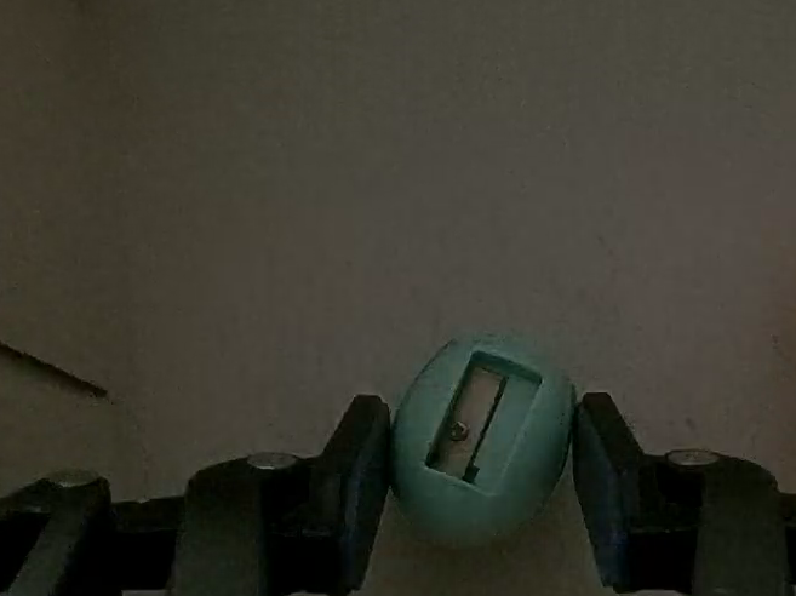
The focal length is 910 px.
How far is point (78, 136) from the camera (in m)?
0.183
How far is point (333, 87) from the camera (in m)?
0.202
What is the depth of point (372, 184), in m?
0.195
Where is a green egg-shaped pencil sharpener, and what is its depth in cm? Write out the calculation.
Position in the image: (486, 413)
Endpoints: (467, 545), (493, 337)
Apparent size = sqrt((493 - 467)^2 + (545 - 337)^2) = 210 px
True size ≈ 3.4 cm
Distance = focal length * true size / apparent size = 910 * 3.4 / 210 = 14.7 cm
